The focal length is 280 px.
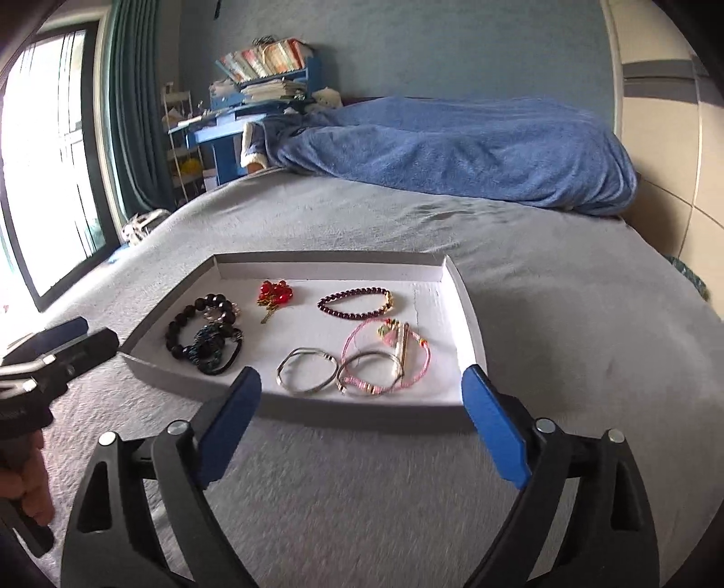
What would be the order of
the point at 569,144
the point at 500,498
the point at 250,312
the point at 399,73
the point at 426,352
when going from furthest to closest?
1. the point at 399,73
2. the point at 569,144
3. the point at 250,312
4. the point at 426,352
5. the point at 500,498

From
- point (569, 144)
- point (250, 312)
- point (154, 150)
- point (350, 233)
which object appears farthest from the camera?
point (154, 150)

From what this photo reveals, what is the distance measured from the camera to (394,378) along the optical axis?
203 millimetres

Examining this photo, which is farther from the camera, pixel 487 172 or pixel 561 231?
pixel 487 172

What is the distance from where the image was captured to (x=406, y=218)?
50.1cm

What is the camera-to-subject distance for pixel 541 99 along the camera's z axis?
72.6cm

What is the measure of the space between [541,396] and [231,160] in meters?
2.13

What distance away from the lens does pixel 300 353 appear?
0.753ft

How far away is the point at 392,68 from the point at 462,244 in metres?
1.48

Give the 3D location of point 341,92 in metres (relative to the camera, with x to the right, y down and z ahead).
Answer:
(-0.107, -1.247, 1.364)

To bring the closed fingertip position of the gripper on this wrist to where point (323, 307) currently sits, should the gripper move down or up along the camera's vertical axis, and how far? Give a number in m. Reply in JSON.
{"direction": "up", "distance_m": 0.026}

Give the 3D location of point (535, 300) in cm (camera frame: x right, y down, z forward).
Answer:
(21.0, 0.4, 28.5)

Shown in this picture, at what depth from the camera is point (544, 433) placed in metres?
0.06

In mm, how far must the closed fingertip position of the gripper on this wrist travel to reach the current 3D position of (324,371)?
92

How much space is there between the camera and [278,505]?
12.5 centimetres

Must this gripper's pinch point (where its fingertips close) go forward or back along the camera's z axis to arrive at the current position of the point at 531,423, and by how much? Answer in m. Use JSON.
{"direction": "back", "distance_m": 0.060}

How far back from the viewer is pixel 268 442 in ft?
0.53

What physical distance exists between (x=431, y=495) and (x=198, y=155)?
2.44 m

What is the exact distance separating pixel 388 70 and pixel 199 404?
1774 millimetres

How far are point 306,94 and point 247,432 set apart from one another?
166.7 cm

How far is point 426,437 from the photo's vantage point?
16.3 cm

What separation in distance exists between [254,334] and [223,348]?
33 millimetres

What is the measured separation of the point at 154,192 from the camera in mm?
1492

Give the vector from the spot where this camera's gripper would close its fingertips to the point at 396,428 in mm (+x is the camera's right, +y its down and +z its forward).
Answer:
(23, 46, 31)

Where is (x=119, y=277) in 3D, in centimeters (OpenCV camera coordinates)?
(-41.7, -3.3, 35.2)

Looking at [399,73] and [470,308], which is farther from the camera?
[399,73]

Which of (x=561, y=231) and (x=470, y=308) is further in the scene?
(x=561, y=231)
